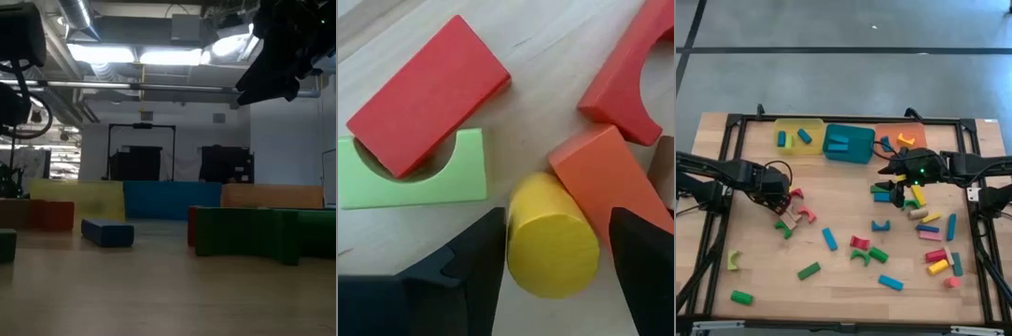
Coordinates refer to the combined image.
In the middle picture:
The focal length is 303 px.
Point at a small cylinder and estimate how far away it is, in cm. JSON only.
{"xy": [553, 236], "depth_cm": 9.2}
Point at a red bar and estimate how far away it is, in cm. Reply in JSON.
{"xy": [428, 93], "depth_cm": 11.2}
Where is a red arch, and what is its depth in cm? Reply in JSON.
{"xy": [627, 70], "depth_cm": 11.3}
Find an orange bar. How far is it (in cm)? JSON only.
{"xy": [613, 188], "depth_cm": 12.1}
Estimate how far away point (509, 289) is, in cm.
16.3
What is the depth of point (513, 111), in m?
0.144
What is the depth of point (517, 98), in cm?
14.2
